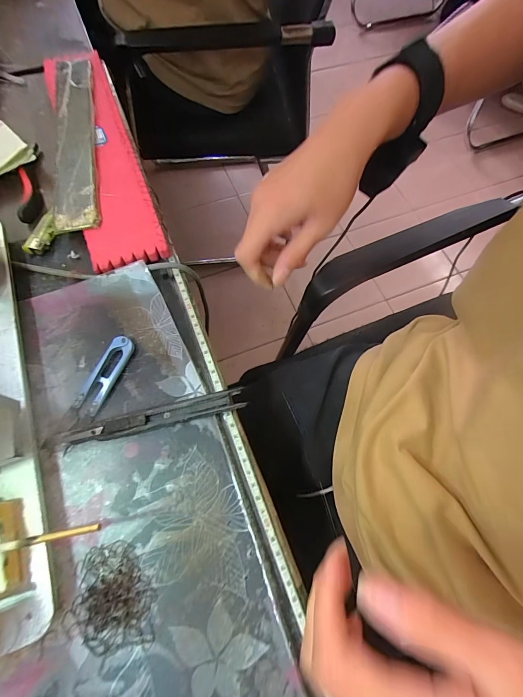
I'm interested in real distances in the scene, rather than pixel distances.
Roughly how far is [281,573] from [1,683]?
188 millimetres

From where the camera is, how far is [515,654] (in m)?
0.135

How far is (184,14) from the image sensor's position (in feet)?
1.762

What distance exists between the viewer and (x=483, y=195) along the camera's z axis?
1.315 metres

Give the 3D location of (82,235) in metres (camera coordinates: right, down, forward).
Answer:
(-0.177, -0.111, 0.327)

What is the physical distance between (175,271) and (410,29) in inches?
79.64

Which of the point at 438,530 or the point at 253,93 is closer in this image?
the point at 438,530

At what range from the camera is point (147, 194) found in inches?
13.66

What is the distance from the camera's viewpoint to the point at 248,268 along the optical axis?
28.0cm

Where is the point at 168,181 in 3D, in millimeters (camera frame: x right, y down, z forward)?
(-334, -598, 1185)

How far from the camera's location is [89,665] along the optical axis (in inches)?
8.52

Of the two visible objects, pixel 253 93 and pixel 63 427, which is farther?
pixel 253 93

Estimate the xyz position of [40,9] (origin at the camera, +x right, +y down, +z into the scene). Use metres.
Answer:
(-0.301, -0.461, 0.450)

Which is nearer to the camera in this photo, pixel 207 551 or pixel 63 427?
pixel 207 551

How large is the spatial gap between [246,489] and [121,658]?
0.130 meters

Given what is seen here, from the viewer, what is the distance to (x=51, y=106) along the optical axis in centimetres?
39.2

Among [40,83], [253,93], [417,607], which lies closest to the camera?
[417,607]

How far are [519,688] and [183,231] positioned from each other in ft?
4.080

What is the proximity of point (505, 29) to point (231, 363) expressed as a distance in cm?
84.3

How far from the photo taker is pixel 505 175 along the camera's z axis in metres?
1.342

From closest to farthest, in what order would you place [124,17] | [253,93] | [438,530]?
1. [438,530]
2. [124,17]
3. [253,93]

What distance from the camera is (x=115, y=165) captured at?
35.9 centimetres

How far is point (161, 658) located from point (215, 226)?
1.177m
